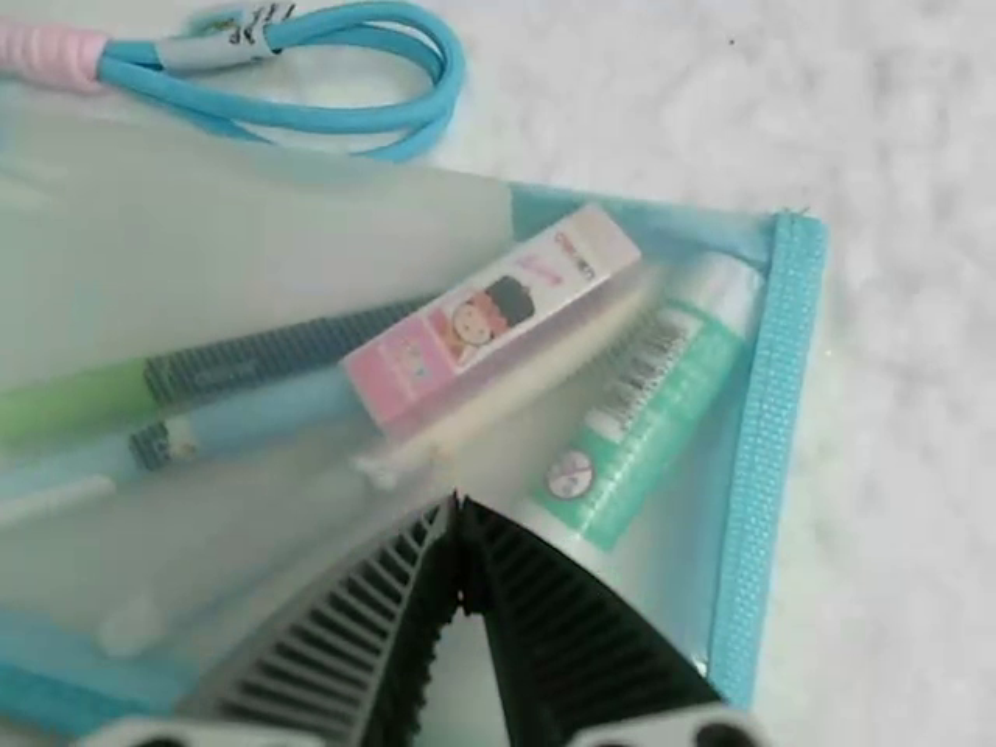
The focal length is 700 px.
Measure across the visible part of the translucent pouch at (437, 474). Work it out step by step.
Real size ≈ 15.7 cm
Endpoints: (96, 429), (776, 519)
Size in the image = √((776 − 96)² + (519 − 429)²) = 686 px
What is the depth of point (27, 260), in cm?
18.6
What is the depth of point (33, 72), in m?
0.193
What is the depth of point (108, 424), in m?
0.170
